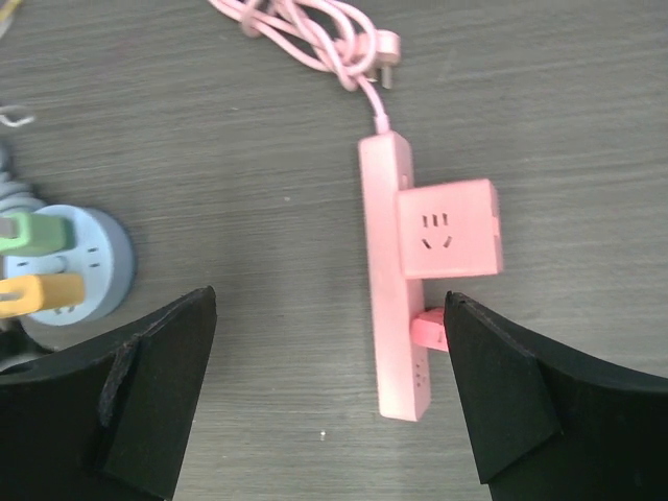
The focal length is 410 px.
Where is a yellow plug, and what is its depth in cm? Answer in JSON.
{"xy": [26, 294], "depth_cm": 28.7}
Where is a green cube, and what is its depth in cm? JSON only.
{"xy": [36, 235], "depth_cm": 29.4}
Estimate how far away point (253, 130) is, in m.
0.34
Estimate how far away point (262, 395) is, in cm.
33.6
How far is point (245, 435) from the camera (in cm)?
33.7
